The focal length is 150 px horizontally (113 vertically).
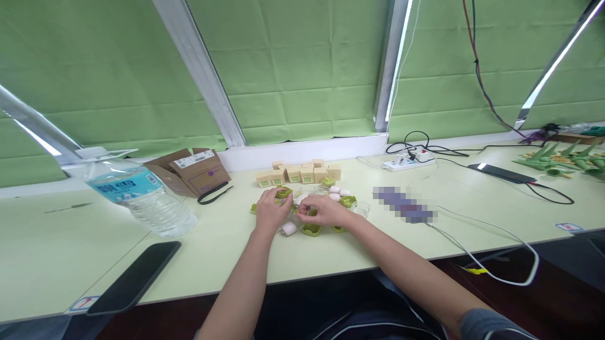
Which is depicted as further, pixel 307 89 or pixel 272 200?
pixel 307 89

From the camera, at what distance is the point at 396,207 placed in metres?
0.447

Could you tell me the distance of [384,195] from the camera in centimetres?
48.0

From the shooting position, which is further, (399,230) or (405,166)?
(405,166)

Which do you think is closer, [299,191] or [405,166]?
[299,191]

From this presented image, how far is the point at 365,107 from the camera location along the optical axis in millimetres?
770

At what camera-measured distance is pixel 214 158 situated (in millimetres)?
633

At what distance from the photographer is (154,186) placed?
36.3 cm

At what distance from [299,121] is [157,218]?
2.335 feet

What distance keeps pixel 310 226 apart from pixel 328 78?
78.9cm

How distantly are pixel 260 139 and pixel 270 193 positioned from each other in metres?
0.546

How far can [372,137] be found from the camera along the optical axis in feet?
2.482

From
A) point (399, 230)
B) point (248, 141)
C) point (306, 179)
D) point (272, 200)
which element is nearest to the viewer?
point (272, 200)

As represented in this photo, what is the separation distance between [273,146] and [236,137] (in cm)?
18.5

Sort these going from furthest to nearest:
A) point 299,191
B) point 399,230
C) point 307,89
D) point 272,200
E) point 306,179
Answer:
1. point 307,89
2. point 306,179
3. point 299,191
4. point 399,230
5. point 272,200

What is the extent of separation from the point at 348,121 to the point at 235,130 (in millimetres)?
582

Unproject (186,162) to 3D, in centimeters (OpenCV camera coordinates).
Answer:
(-40.3, -3.7, 55.3)

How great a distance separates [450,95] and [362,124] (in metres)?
0.401

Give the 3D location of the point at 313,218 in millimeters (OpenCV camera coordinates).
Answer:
(24, 141, 330)

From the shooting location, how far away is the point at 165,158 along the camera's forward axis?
60.9 cm

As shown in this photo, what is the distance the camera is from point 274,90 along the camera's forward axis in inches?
27.22

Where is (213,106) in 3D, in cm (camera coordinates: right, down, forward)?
(-37.4, -35.6, 66.0)

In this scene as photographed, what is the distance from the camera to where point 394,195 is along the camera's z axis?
468mm
